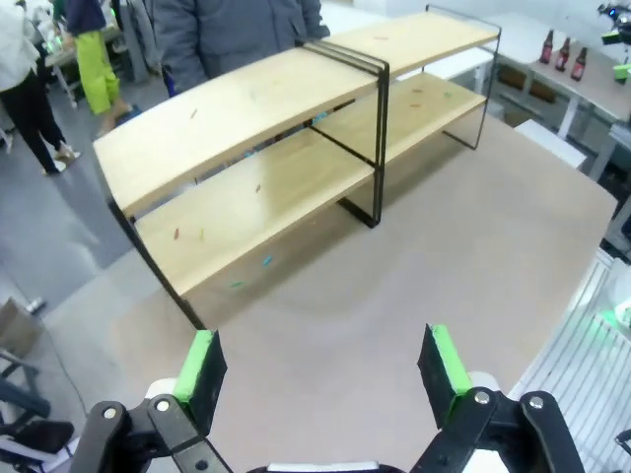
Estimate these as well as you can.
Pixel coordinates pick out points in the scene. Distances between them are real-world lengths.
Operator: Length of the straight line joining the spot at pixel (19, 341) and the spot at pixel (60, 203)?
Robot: about 130.1 cm
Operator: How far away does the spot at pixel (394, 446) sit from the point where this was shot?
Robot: about 48.0 cm
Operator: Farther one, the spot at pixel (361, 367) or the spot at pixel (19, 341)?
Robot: the spot at pixel (19, 341)
